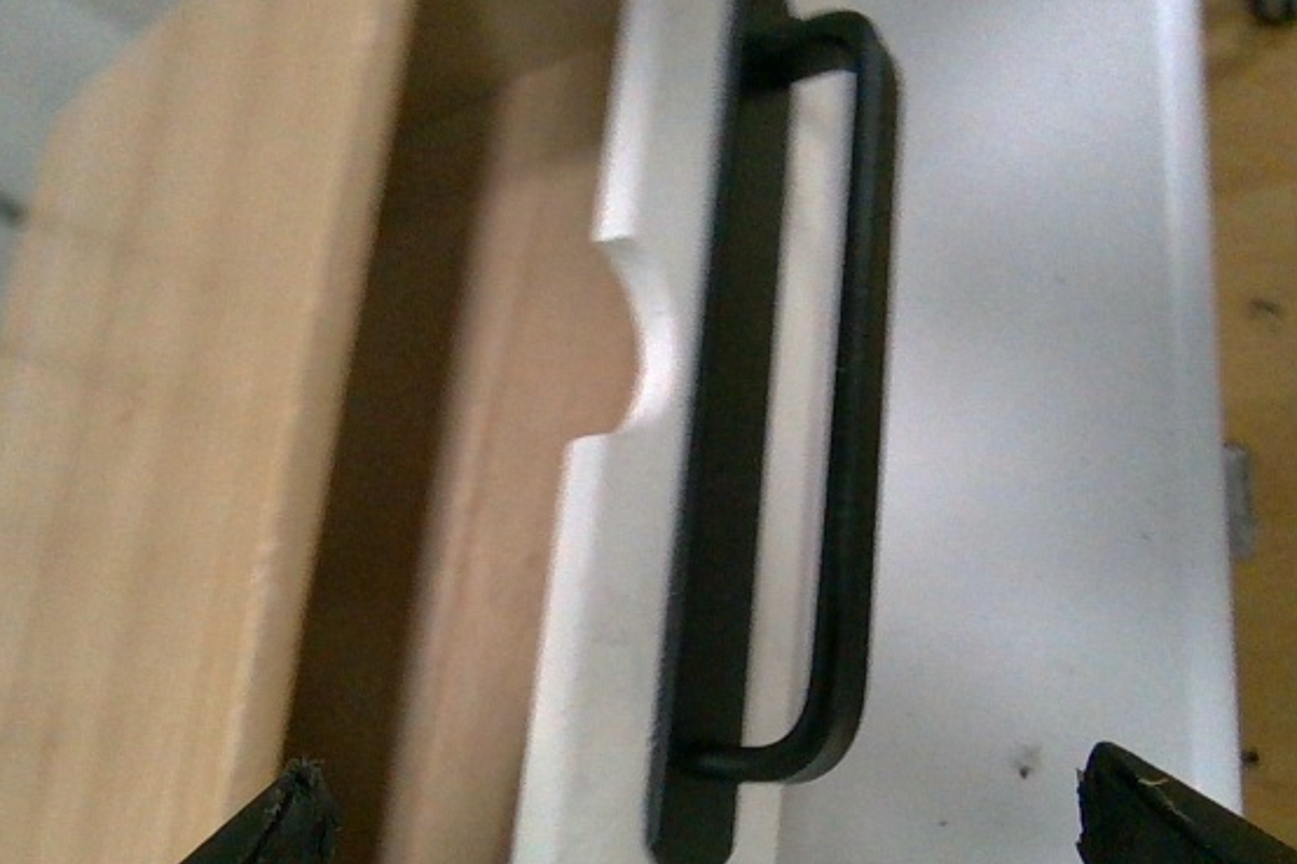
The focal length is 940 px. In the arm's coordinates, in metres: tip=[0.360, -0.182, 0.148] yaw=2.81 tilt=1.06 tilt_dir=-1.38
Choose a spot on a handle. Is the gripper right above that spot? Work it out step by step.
Handle: pixel (851, 382)
Going straight down, the gripper lands at: (767, 772)
Gap right in the image ≈ -0.006 m (measured parallel to the ground, though from here the point appears right of the landing spot)
Gap up in the image ≈ 0.077 m
Image right, in the arm's axes = (cos(yaw), sin(yaw)) = (cos(2.81), sin(2.81)) = (-0.946, 0.326)
Image up, in the arm's axes = (-sin(yaw), cos(yaw)) = (-0.326, -0.946)
Move = gap right × image right + gap up × image up = -0.006 × (-0.946, 0.326) + 0.077 × (-0.326, -0.946) = (-0.019, -0.075) m
Target = tip + move = (0.360, -0.182) + (-0.019, -0.075) = (0.341, -0.257) m
Distance to move = √((-0.019)² + (-0.075)²) = 0.077 m
Lined up (within 0.02 m)? 0.077 ≥ 0.02, so no
